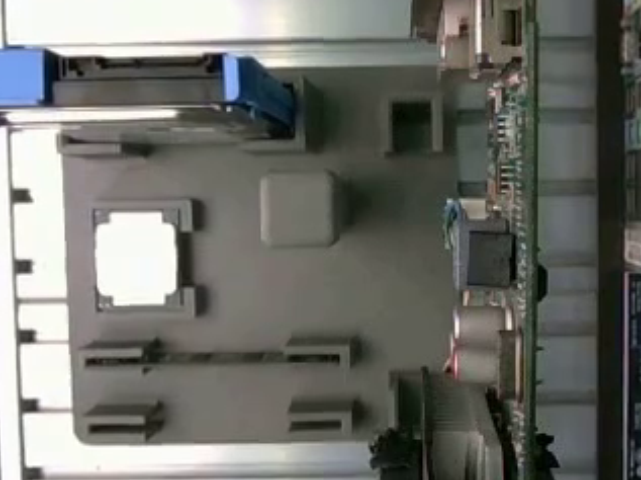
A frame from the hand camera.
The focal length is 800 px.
point column 306, row 286 distance from lens = 0.45 m
point column 47, row 290 vs point column 334, row 193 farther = point column 47, row 290
point column 565, row 144 distance to camera = 0.43 m
straight-line distance point column 565, row 144 to point column 407, row 325 = 0.13 m
est. distance point column 47, row 290 to point column 334, row 193 = 0.24 m
line length point column 17, row 181 to point column 187, row 13 = 0.14 m
